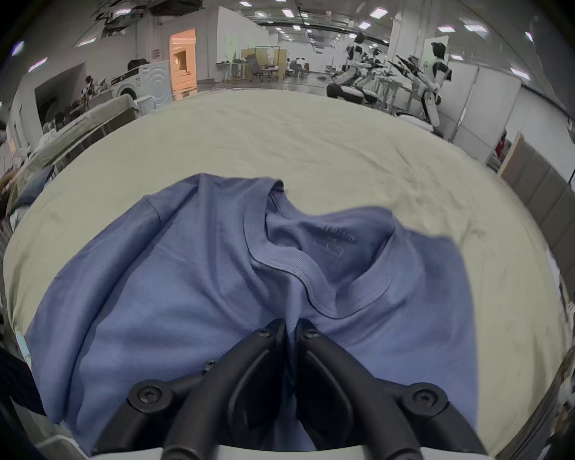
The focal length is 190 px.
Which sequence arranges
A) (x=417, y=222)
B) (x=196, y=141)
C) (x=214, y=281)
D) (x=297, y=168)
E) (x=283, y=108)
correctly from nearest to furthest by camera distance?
(x=214, y=281)
(x=417, y=222)
(x=297, y=168)
(x=196, y=141)
(x=283, y=108)

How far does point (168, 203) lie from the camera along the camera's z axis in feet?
0.592

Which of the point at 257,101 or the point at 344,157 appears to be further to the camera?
the point at 257,101

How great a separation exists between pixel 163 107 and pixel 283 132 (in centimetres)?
66.6

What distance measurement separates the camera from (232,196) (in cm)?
19.5

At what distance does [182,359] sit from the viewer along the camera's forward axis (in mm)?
99

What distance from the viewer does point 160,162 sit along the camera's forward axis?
0.771 feet

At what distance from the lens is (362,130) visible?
398mm

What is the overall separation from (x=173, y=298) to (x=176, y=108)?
27.85 inches

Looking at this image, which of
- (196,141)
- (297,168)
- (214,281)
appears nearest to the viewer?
(214,281)

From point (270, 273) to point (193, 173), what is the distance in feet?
0.543

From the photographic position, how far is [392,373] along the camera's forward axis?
0.101 meters

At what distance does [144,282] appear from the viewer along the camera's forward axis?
130 millimetres

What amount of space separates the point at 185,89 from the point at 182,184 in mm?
6898

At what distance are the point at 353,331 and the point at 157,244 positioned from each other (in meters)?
0.195

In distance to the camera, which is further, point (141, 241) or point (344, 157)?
point (344, 157)

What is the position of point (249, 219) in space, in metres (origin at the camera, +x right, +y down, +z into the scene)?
(-0.035, -0.010, 0.172)

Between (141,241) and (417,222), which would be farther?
(417,222)

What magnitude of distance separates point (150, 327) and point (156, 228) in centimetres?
10.2

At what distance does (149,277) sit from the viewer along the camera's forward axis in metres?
0.135

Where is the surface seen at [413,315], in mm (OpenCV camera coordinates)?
(112, 74, 130)

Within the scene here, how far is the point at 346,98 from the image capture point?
286.6cm

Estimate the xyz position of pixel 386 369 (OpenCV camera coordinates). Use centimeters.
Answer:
(7.6, 10.6, 10.3)
